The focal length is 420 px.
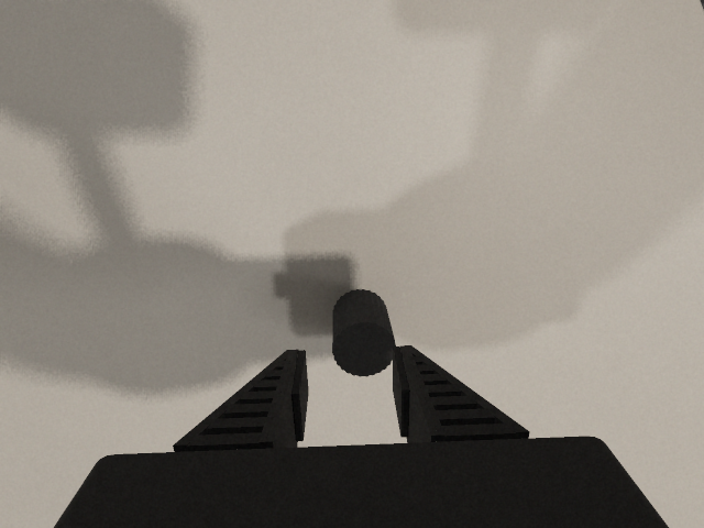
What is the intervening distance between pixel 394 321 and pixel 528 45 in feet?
0.388

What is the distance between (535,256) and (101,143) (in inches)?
6.95

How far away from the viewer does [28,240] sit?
0.168m

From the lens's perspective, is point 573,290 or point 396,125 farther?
point 573,290

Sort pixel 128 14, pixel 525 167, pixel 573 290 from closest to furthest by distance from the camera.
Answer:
pixel 128 14, pixel 525 167, pixel 573 290

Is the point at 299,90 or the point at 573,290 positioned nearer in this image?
the point at 299,90

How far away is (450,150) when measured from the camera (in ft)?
0.530

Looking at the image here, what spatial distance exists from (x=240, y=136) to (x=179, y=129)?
0.86 inches

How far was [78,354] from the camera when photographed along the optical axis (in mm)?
188

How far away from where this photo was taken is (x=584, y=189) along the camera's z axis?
169mm

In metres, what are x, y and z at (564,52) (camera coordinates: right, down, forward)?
(0.076, -0.075, 0.151)

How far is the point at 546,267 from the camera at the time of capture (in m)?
0.181

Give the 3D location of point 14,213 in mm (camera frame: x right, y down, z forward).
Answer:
(-131, -19, 164)

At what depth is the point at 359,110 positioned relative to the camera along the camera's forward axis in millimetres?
155

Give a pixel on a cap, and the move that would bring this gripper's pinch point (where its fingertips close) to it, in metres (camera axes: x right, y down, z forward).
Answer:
(362,333), offset (0.005, -0.008, 0.022)

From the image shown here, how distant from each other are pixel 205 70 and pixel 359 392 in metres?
0.150

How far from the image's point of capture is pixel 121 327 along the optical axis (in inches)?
7.23

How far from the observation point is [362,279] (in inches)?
7.09
